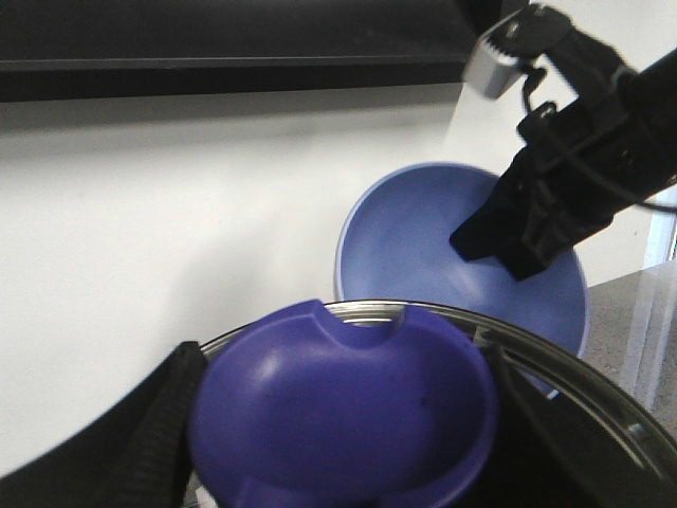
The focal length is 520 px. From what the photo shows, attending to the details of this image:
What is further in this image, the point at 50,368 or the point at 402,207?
the point at 50,368

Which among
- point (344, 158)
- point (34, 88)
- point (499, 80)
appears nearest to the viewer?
point (499, 80)

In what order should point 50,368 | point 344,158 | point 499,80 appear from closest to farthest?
1. point 499,80
2. point 50,368
3. point 344,158

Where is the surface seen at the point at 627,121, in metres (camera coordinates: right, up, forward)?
(0.135, 0.052, 0.246)

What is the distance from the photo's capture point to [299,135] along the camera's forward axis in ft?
1.508

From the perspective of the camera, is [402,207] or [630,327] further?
[630,327]

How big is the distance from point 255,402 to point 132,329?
0.378 metres

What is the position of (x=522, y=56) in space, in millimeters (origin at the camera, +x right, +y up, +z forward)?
(85, 82, 246)

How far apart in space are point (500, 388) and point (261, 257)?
399 millimetres

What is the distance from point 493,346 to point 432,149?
45.3 cm

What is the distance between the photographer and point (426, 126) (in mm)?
526

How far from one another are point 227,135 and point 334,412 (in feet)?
1.181

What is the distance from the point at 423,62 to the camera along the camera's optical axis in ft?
1.387

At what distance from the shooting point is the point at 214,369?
97 millimetres

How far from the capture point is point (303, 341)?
0.105 metres

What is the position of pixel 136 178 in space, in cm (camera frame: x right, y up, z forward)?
(-15.5, 4.2, 40.1)

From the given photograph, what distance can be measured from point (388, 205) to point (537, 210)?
0.087m

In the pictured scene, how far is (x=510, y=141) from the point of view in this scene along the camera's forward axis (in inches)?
23.21

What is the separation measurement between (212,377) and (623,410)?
122 millimetres

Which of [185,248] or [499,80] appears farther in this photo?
[185,248]

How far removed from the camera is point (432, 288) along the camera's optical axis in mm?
339

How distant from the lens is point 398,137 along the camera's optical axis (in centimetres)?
51.2

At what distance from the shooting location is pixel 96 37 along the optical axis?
0.309 meters
